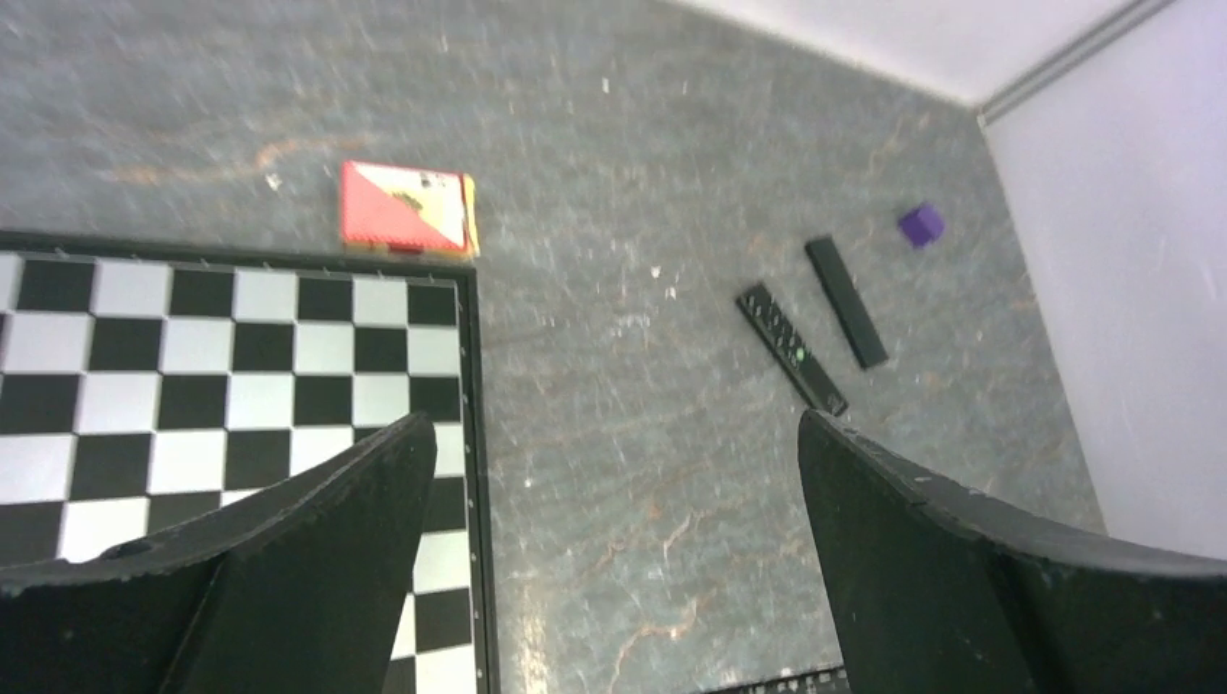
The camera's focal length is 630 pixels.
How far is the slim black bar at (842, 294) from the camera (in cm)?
67.0
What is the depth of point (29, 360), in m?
0.343
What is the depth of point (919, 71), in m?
0.881
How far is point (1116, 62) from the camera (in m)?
0.818
